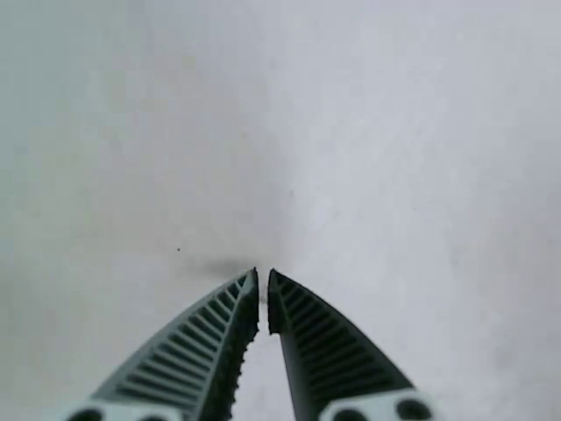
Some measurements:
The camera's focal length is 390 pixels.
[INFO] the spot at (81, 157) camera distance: 12.0 cm.
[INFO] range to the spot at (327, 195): 12.6 cm.
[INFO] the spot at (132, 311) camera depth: 12.8 cm.
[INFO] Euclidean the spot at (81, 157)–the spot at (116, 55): 3.2 cm.
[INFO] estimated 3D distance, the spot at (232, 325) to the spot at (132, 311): 4.6 cm.
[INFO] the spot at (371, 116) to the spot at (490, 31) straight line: 4.4 cm.
